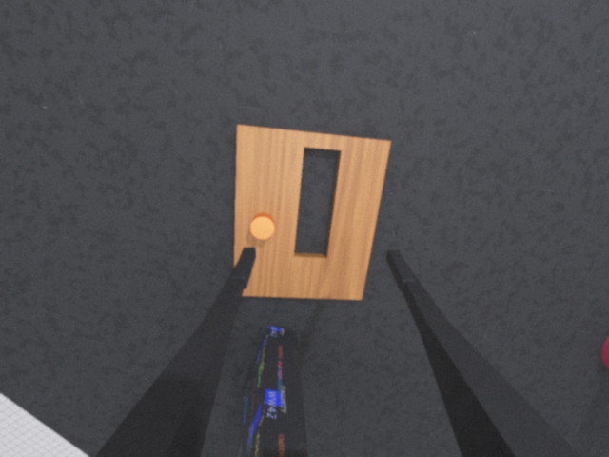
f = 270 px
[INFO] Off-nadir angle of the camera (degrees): 19 deg
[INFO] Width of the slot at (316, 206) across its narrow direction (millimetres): 32mm
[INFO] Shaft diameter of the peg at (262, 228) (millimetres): 20mm
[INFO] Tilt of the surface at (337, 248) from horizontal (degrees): 0 deg
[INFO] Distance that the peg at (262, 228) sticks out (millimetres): 14mm
